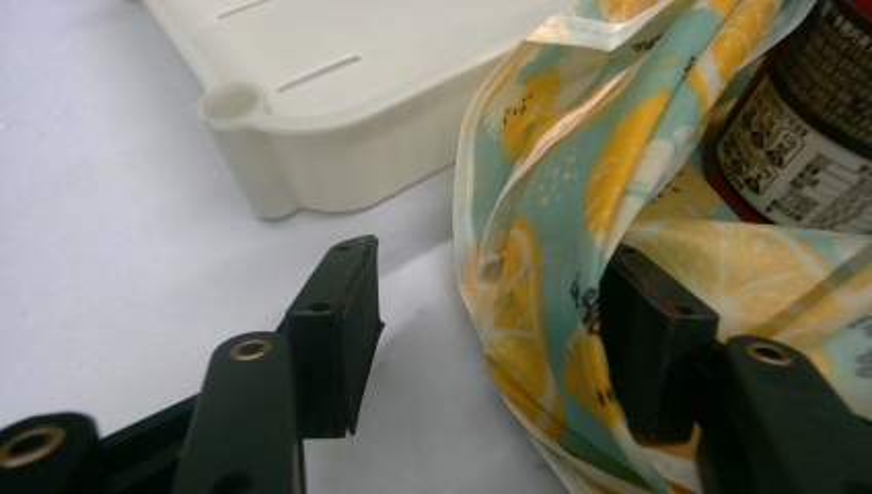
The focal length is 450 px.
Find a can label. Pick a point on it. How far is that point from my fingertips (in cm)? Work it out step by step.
Where the fingertips would meet: at (474, 277), depth ≈ 11.4 cm
Can label: at (803, 180), depth ≈ 11.1 cm
Forward = object depth - fingertip depth = 11.1 - 11.4 = -0.3 cm
Right of the fingertips ≈ 8.2 cm
Down from the fingertips ≈ -2.4 cm
Total distance = sqrt(forward^2 + right^2 + down^2) = sqrt((-0.3)^2 + 8.2^2 + (-2.4)^2) = 8.5 cm
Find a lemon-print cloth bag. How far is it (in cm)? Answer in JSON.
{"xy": [595, 108], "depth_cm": 8.6}
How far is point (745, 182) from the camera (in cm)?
12.4
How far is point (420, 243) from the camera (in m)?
0.129
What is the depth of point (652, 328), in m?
0.066
